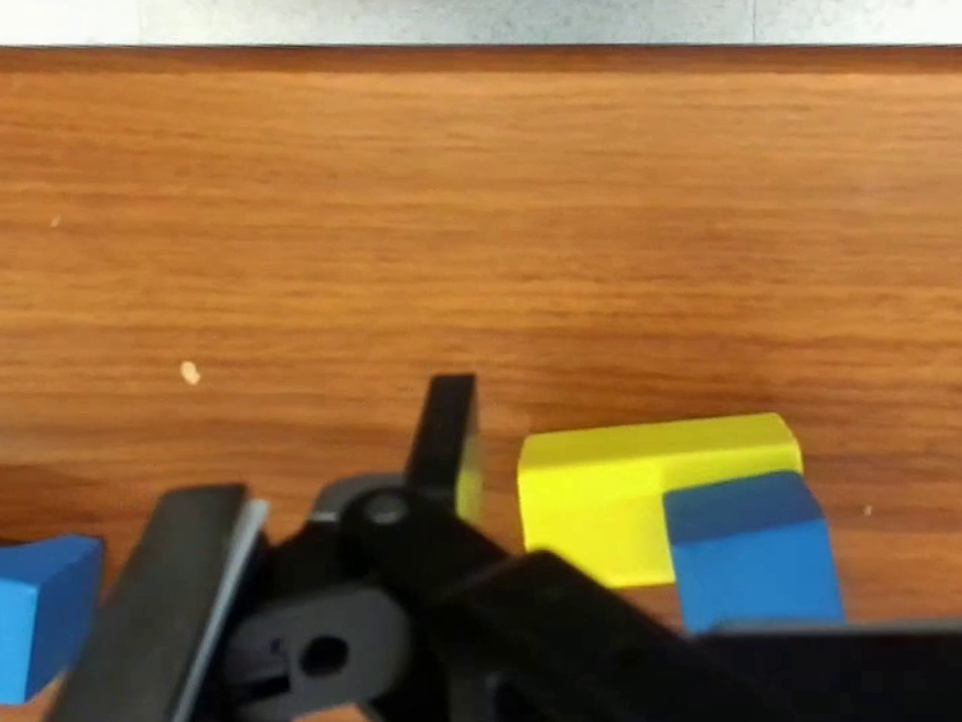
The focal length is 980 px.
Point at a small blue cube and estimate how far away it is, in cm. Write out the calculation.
Pixel: (756, 562)
Opposite edges: (674, 572), (831, 543)
Size in pixels = √((831 − 674)² + (572 − 543)²) = 160 px
True size ≈ 2.9 cm
Depth = focal length × true size ÷ size in pixels = 980 × 2.9 ÷ 160 = 17.8 cm
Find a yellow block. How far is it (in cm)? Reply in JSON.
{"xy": [595, 490], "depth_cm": 21.0}
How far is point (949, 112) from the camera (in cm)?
22.5
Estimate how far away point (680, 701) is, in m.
0.076
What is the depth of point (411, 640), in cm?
10.8
